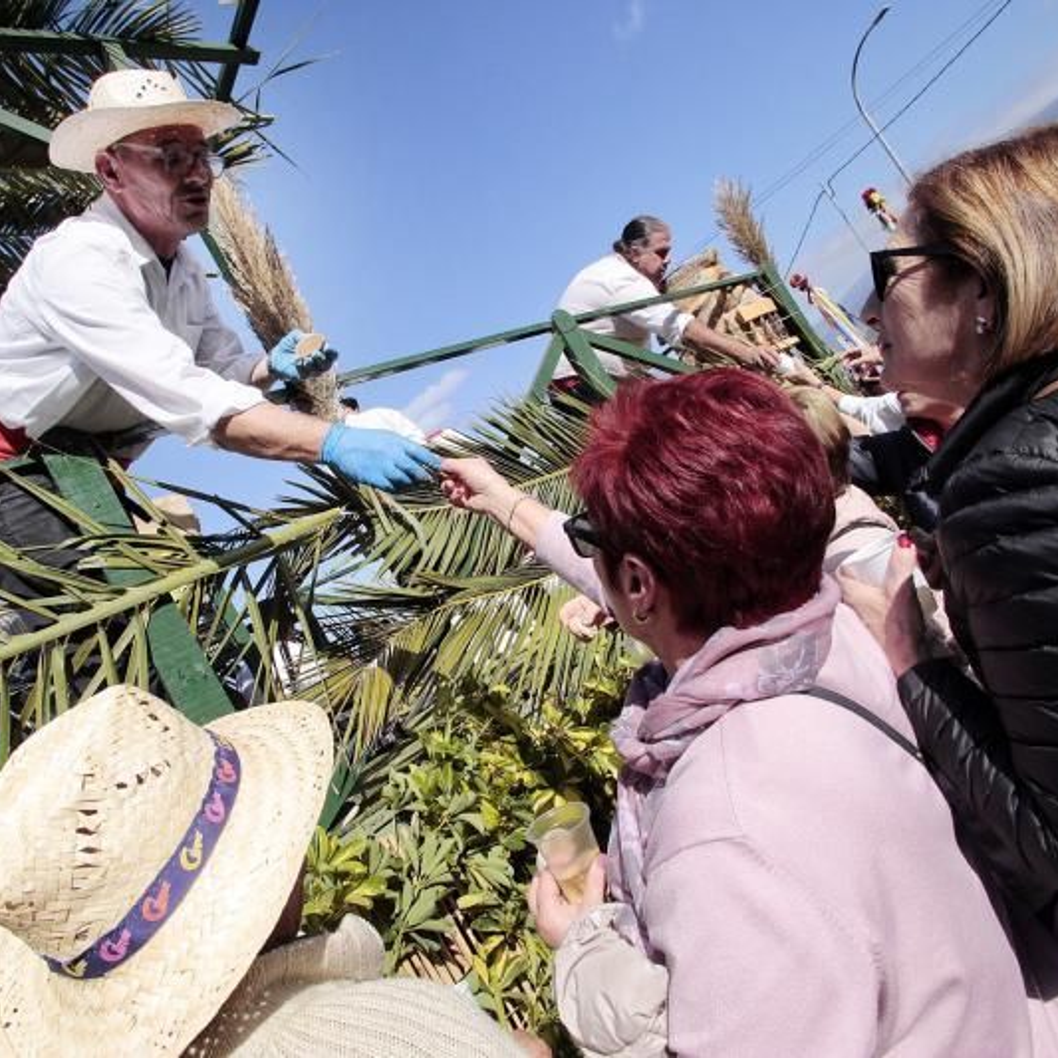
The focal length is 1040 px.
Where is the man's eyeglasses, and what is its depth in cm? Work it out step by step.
Location: (179, 157)
Edge pixels: (114, 145), (227, 165)
Apparent size = √((227 - 114)² + (165 - 145)²) = 115 px
Actual size ≈ 19.4 cm
Distance = focal length × actual size / apparent size = 1040 × 19.4 / 115 = 175.4 cm
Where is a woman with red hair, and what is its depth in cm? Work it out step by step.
Location: (761, 769)
Edge pixels: (624, 388), (868, 1049)
Apparent size = √((868 - 624)² + (1049 - 388)²) = 705 px
Actual size ≈ 58.8 cm
Distance = focal length × actual size / apparent size = 1040 × 58.8 / 705 = 86.7 cm
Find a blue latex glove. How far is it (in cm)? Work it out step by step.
Location: (376, 457)
Edge pixels: (322, 445), (435, 469)
Apparent size = √((435 - 322)² + (469 - 445)²) = 116 px
Actual size ≈ 18.6 cm
Distance = focal length × actual size / apparent size = 1040 × 18.6 / 116 = 166.8 cm
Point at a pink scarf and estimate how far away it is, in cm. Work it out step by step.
Location: (697, 711)
Edge pixels: (610, 874), (824, 580)
Apparent size = √((824 - 610)² + (874 - 580)²) = 364 px
Actual size ≈ 31.2 cm
Distance = focal length × actual size / apparent size = 1040 × 31.2 / 364 = 89.1 cm
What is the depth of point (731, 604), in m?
0.916
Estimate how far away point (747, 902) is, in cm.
76.4
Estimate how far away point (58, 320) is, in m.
1.578
